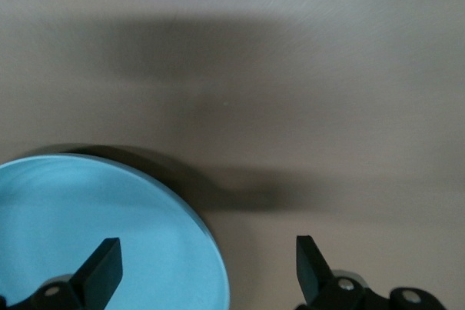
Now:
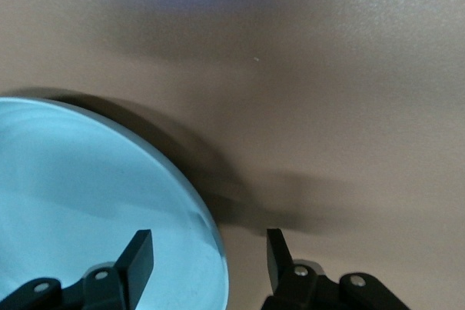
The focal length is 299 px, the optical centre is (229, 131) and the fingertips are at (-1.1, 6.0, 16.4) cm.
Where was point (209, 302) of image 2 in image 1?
[215, 306]
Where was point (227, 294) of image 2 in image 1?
[228, 291]
